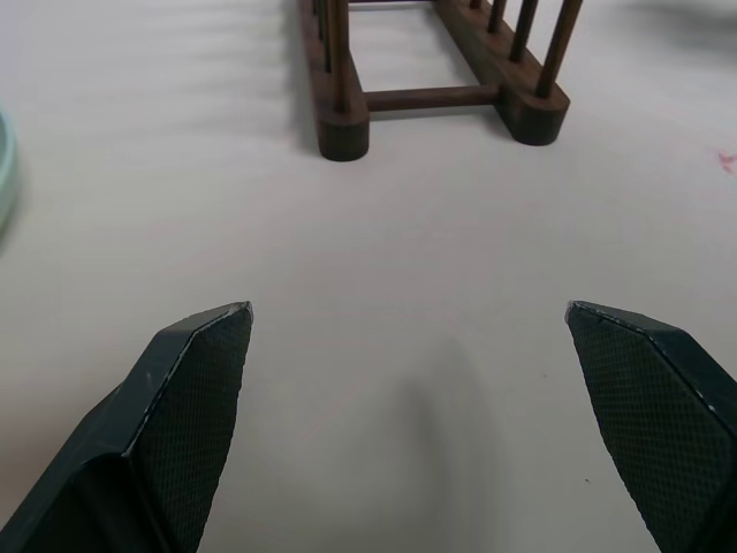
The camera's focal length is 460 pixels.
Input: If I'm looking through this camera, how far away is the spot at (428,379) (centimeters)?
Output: 13.3 centimetres
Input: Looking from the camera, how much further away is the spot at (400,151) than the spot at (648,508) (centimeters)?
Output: 13.5 centimetres
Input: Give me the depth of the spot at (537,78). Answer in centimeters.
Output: 22.4 centimetres
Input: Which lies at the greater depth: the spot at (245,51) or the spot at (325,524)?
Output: the spot at (245,51)
